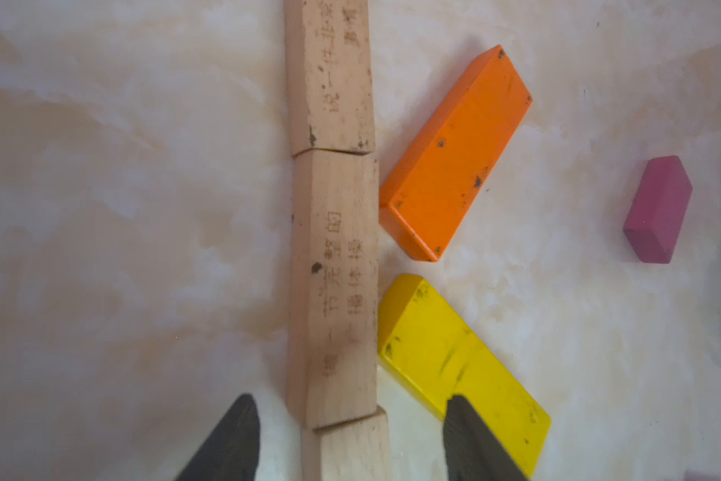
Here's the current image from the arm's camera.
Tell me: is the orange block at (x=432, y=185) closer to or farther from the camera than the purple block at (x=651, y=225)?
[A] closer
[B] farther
[A] closer

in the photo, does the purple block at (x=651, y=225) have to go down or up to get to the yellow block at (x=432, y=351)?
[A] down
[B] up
[A] down

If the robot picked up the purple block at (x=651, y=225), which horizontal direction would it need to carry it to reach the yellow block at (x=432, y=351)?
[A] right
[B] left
[B] left

